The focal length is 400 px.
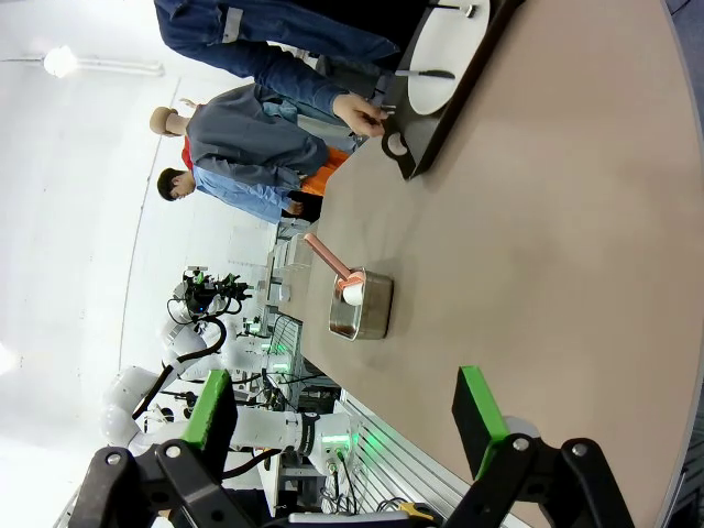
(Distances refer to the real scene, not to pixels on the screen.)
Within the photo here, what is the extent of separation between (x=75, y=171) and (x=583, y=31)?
4.993 meters

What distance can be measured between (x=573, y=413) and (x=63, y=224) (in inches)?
195.85

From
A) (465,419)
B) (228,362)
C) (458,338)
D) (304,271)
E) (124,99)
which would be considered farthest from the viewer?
(124,99)

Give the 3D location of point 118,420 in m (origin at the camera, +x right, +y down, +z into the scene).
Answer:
(-0.650, 0.415, 0.916)

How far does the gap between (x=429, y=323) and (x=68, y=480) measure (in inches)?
194.94

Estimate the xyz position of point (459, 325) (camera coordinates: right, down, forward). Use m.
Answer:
(0.130, 0.067, 0.477)

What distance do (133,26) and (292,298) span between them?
3.669 metres

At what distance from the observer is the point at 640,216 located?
0.256m

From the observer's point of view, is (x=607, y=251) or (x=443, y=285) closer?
(x=607, y=251)

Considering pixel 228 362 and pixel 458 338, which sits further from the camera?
pixel 228 362

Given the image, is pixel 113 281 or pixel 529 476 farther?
pixel 113 281

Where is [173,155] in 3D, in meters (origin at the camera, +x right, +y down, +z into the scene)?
(-2.160, -1.375, 4.322)

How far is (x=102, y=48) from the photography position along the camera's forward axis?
3579mm

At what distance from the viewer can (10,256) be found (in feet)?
11.180

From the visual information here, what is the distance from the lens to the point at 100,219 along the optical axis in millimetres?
3944

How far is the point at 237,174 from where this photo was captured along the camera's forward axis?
1.785 metres

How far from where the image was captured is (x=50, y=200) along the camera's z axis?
3638 mm

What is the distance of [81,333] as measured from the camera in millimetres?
3850

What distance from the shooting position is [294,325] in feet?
7.694

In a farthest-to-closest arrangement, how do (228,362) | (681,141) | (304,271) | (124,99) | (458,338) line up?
(124,99) → (304,271) → (228,362) → (458,338) → (681,141)

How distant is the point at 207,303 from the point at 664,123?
120.2cm

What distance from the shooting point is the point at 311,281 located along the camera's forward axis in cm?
125.3

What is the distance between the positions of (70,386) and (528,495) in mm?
5179
